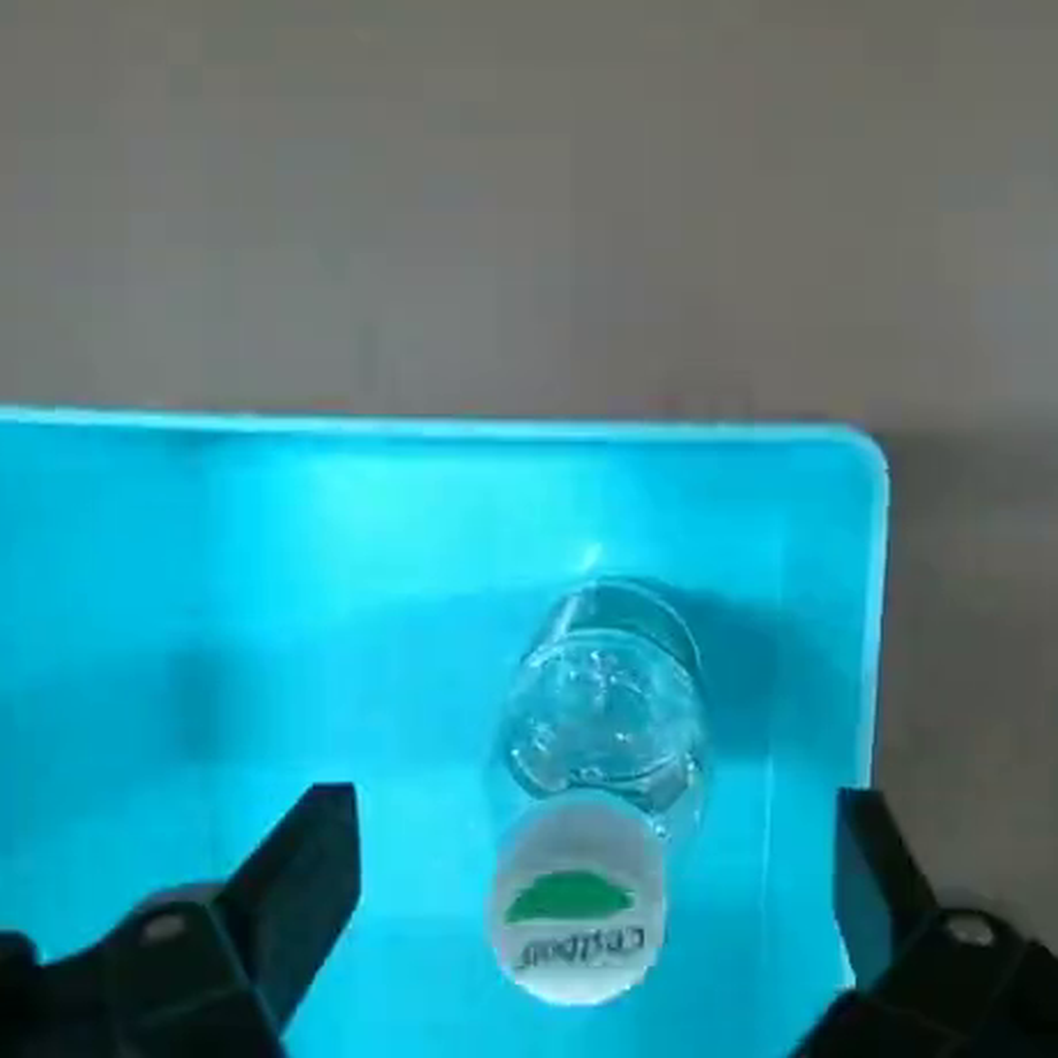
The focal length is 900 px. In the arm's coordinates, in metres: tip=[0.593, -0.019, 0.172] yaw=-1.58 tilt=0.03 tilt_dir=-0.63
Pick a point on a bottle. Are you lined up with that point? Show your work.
Bottle: at (599, 725)
Going straight down, the gripper lands at: (600, 806)
Offset right in the image ≈ -0.003 m
Offset up in the image ≈ -0.002 m
Image right, in the arm's axes = (cos(yaw), sin(yaw)) = (cos(-1.58), sin(-1.58)) = (-0.009, -1.000)
Image up, in the arm's axes = (-sin(yaw), cos(yaw)) = (1.000, -0.009)
Move = offset right · image right + offset up · image up = -0.003 · (-0.009, -1.000) + (-0.002) · (1.000, -0.009) = (-0.002, 0.003) m
Target = tip + move = (0.593, -0.019) + (-0.002, 0.003) = (0.591, -0.016) m
Length of the move = √((-0.002)² + 0.003²) = 0.004 m
Lined up (within 0.02 m)? 0.004 < 0.02, so yes
